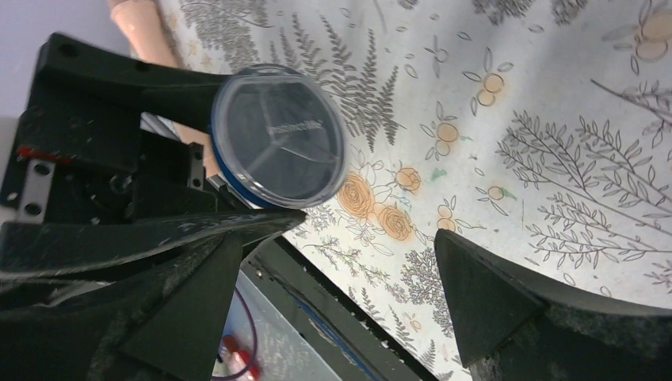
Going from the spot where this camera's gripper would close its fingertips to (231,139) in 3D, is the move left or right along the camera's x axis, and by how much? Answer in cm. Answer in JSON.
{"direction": "left", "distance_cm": 4.6}

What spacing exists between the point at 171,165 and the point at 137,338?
0.172 meters

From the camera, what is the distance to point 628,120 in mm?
137

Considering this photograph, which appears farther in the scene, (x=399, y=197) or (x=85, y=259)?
(x=399, y=197)

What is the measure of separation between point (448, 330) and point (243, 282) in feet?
1.149

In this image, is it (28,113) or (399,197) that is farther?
(399,197)

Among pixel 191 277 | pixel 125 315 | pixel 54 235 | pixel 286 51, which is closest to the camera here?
pixel 125 315

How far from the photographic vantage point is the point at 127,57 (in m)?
0.181

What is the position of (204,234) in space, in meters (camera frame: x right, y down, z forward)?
(-0.061, 0.018, 0.155)

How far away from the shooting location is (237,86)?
0.154 metres

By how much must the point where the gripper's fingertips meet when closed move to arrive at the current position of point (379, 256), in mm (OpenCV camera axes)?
(33, 32, 129)

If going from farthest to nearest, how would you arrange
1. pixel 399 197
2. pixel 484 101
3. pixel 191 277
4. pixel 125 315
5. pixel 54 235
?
1. pixel 399 197
2. pixel 484 101
3. pixel 54 235
4. pixel 191 277
5. pixel 125 315

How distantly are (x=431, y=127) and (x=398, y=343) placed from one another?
0.666ft

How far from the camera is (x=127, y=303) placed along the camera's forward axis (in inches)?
2.85

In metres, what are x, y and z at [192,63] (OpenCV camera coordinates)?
(-0.167, -0.148, 0.387)

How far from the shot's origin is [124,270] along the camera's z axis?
0.499 feet

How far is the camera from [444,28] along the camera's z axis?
175 millimetres

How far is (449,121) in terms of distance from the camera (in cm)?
19.2

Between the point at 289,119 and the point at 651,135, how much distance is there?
150 mm

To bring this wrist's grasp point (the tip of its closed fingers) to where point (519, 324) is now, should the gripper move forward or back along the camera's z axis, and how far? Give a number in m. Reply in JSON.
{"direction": "back", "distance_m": 0.070}

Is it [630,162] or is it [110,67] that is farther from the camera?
[110,67]

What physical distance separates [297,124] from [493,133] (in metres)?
0.101

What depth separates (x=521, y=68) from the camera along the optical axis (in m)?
0.158

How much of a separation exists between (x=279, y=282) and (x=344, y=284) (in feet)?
0.412

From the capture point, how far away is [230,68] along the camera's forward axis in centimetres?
33.3

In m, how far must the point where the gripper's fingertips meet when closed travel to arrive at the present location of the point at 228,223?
0.050

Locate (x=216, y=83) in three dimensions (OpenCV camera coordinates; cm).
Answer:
(-6.5, -5.9, 18.1)
